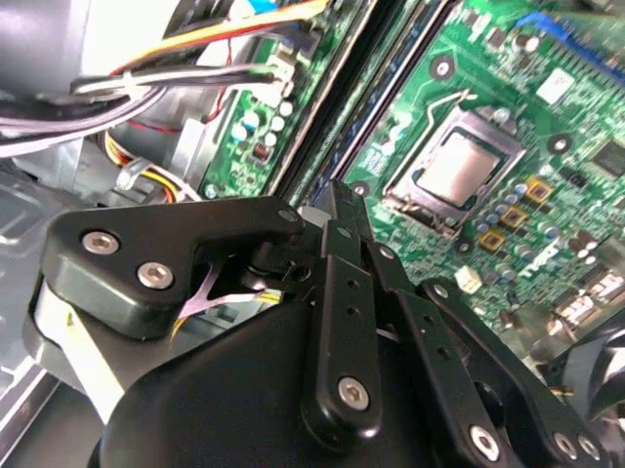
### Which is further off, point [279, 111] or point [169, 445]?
Point [279, 111].

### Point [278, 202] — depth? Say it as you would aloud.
One hundred twenty-five millimetres.

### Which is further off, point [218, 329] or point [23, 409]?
Point [218, 329].

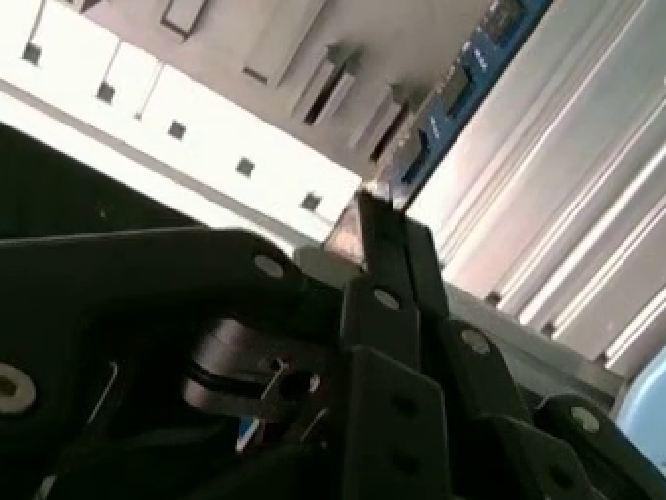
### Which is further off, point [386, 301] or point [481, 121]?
Point [481, 121].

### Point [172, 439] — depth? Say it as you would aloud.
One hundred six millimetres.

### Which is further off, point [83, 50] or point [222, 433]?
Point [83, 50].

